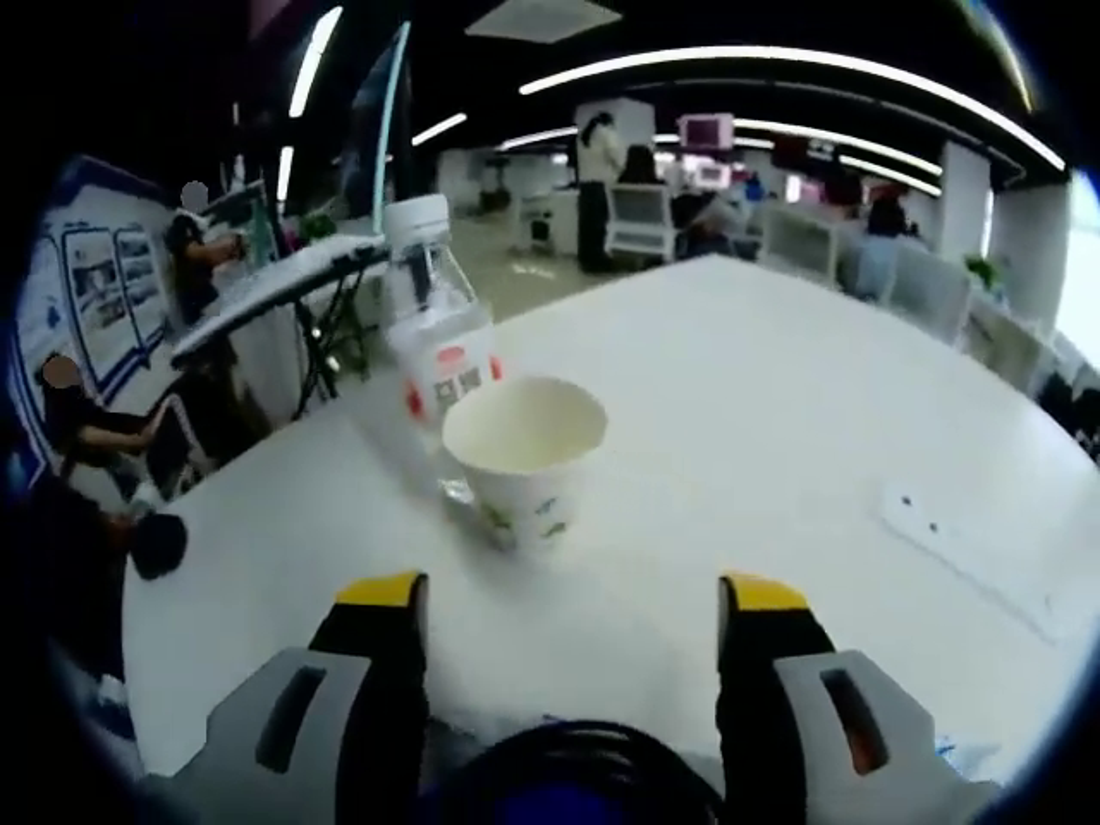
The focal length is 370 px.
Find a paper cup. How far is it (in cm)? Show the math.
Location: (521, 433)
Opposite edges: (499, 383), (573, 518)
Size in pixels = √((573 - 499)² + (518 - 383)²) = 154 px
Real size ≈ 7.6 cm
Depth = focal length · real size / size in pixels = 370 · 7.6 / 154 = 18.3 cm
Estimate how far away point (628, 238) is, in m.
2.30
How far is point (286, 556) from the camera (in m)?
0.18
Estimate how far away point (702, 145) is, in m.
2.29
